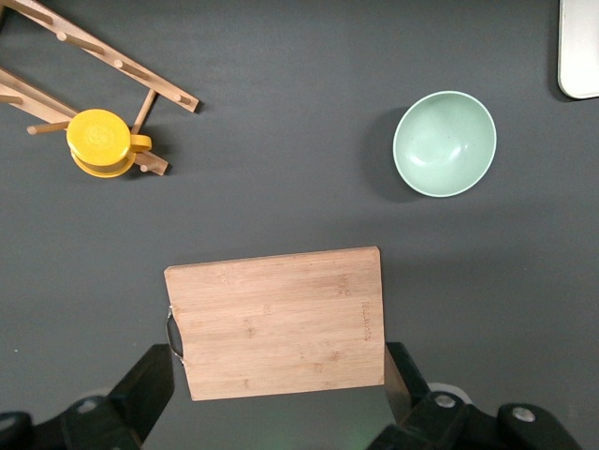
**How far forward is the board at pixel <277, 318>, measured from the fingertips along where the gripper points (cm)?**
About 40.0cm.

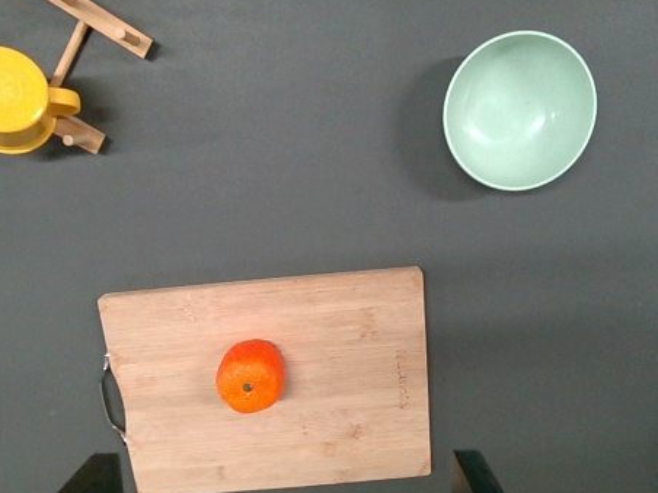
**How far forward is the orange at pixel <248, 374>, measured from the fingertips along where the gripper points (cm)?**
About 36.7cm.

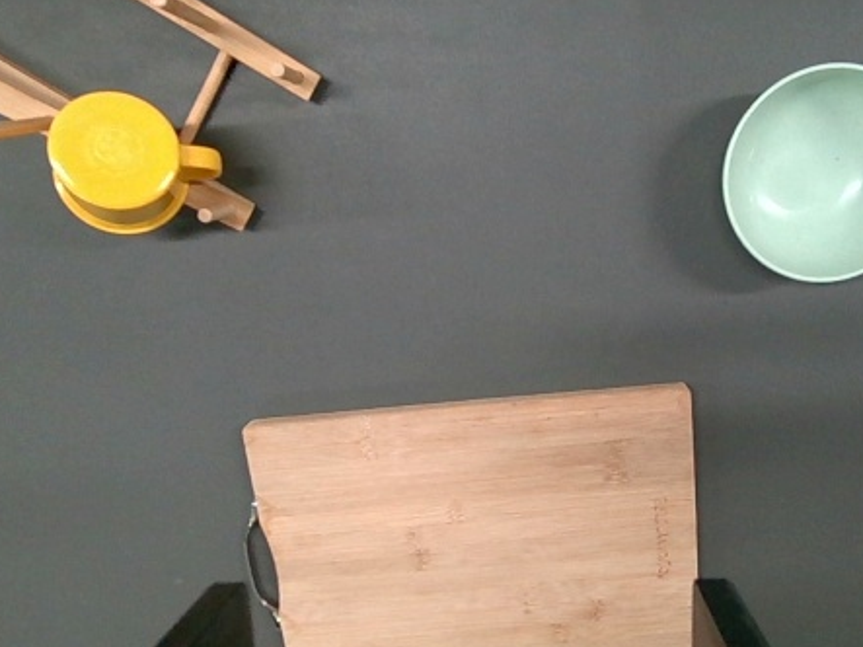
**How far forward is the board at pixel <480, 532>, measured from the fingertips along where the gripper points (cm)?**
About 40.2cm.

